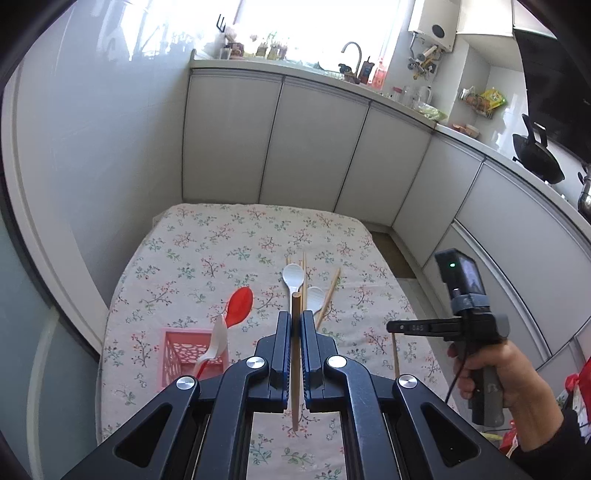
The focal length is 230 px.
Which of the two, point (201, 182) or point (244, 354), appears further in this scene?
point (201, 182)

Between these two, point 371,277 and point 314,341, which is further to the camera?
point 371,277

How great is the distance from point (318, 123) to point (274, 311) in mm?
855

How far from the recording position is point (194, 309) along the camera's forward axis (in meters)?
0.357

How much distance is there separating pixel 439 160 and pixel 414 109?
521mm

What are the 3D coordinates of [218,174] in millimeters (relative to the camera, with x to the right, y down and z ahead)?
(-374, -405, 983)

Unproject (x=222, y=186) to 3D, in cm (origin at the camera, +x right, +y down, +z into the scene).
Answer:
(-36.0, -35.5, 103.1)

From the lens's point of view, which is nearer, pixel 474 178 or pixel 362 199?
pixel 474 178

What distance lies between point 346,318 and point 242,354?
208 millimetres

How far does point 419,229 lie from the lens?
1084 millimetres

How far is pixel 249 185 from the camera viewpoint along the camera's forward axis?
104.6cm

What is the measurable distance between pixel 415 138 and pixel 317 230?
847mm

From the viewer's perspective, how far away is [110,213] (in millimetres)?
419

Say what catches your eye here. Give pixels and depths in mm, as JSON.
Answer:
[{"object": "red spoon", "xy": [239, 303], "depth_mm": 231}, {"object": "flowered table", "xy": [207, 259], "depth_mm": 454}]

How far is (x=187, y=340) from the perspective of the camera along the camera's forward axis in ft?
0.761

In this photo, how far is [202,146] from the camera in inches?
34.63

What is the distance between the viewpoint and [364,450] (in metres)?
0.041

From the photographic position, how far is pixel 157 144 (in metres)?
0.604
